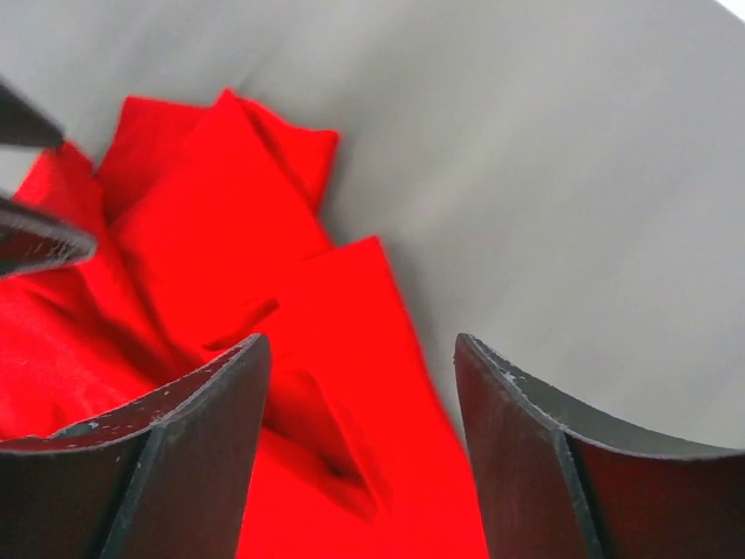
The left-right offset of the red cloth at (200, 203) with respect to the end effector is 8 centimeters to the left.
Measured along the approach axis, the fingertips are short of the red cloth by 10 centimeters.
